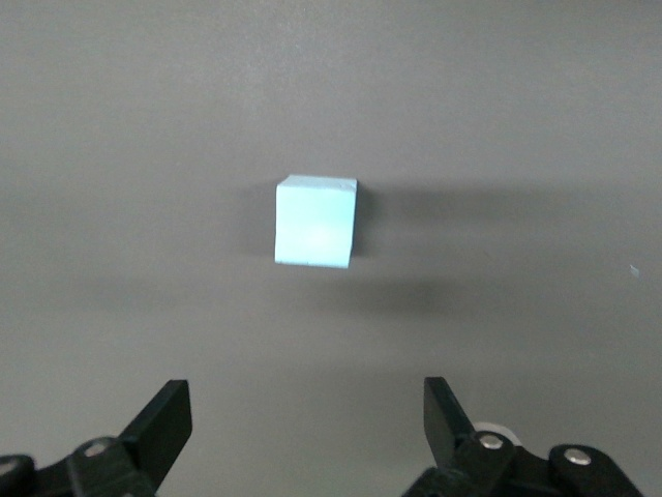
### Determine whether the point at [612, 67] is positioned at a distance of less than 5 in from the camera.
No.

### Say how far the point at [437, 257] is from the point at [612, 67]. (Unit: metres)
0.200

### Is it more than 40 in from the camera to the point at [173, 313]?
No.

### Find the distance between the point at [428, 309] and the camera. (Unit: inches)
15.0

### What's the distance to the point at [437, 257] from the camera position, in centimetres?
36.5

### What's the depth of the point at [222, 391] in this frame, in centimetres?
42.8

